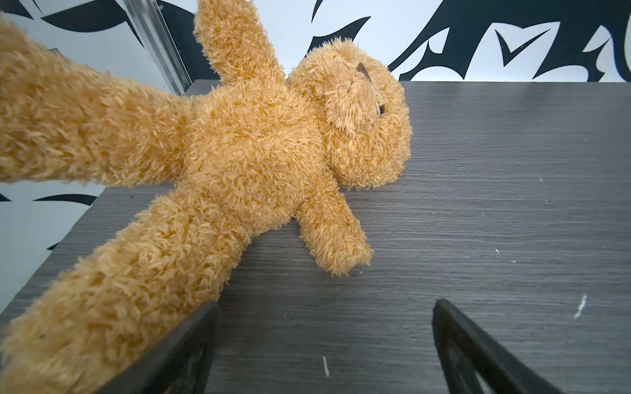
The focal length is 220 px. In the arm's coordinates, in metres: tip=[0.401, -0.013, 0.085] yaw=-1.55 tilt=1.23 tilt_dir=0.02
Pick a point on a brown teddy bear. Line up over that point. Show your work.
Brown teddy bear: pixel (257, 148)
Where the gripper would land: (323, 351)
Error right in the picture: about -0.045 m
Error up in the picture: about 0.101 m
Picture right, in the arm's axes = (cos(yaw), sin(yaw)) = (cos(-1.55), sin(-1.55)) = (0.021, -1.000)
Picture up, in the arm's axes = (-sin(yaw), cos(yaw)) = (1.000, 0.021)
Move = error right * picture right + error up * picture up = -0.045 * (0.021, -1.000) + 0.101 * (1.000, 0.021) = (0.100, 0.047) m
Goal = tip + move = (0.401, -0.013) + (0.100, 0.047) = (0.501, 0.034) m
Distance to move = sqrt(0.100^2 + 0.047^2) = 0.110 m
Lined up before the move (within 0.02 m)? 0.110 >= 0.02, so no
